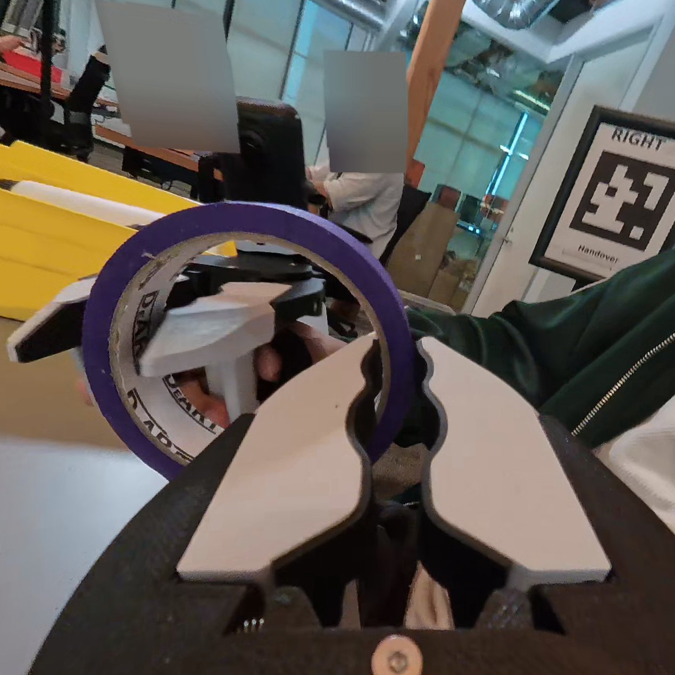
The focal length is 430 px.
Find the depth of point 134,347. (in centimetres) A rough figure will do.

15 centimetres

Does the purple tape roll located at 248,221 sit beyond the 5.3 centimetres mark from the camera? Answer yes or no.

yes

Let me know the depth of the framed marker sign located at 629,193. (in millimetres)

765 millimetres

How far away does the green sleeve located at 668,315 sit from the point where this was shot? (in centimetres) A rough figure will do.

29 centimetres

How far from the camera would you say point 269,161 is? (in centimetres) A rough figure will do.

25 centimetres

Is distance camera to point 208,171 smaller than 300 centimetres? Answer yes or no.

yes

